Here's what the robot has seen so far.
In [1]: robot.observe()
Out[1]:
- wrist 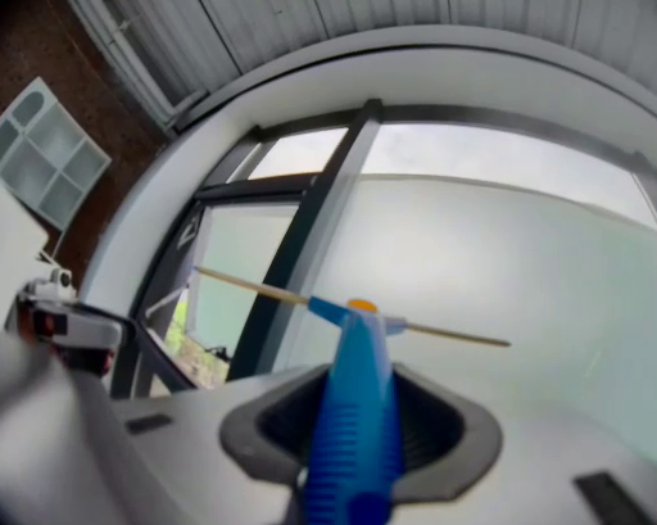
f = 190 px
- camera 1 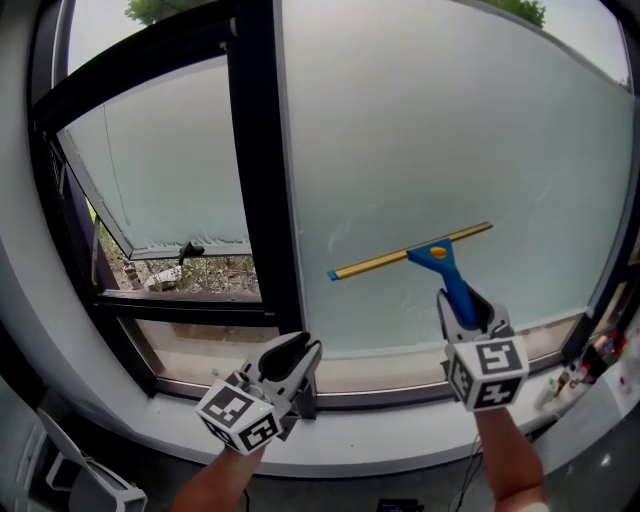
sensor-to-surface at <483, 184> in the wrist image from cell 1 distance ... 529 millimeters
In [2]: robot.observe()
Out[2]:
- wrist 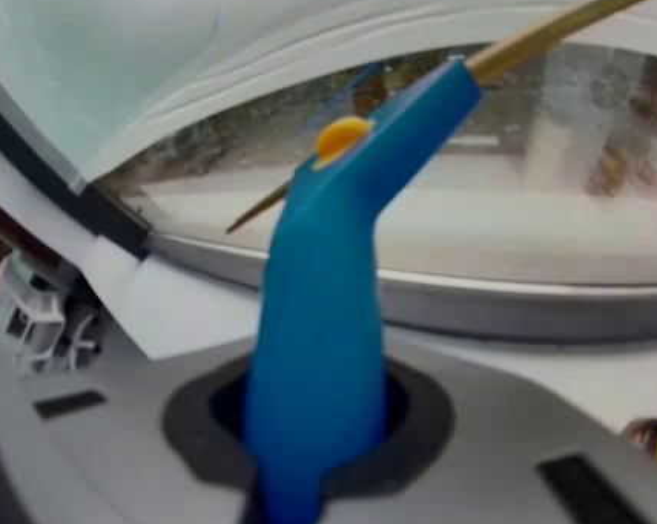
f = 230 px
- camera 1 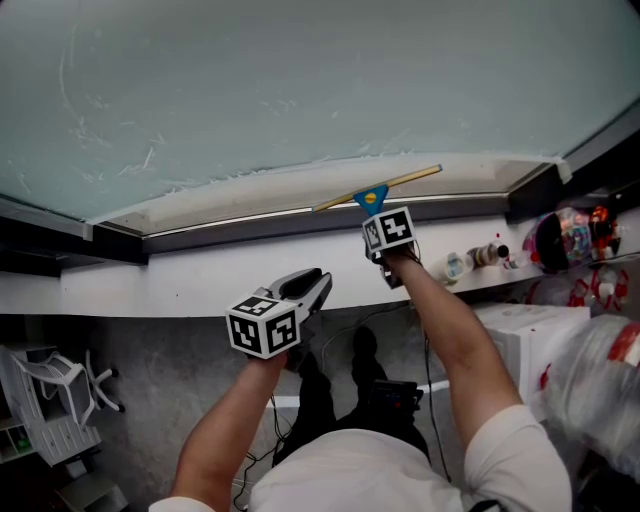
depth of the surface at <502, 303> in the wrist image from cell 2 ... 314 millimeters
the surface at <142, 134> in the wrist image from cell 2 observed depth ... 222 millimeters
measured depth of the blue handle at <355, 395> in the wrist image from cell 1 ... 71 millimeters
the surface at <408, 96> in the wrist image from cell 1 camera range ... 805 millimeters
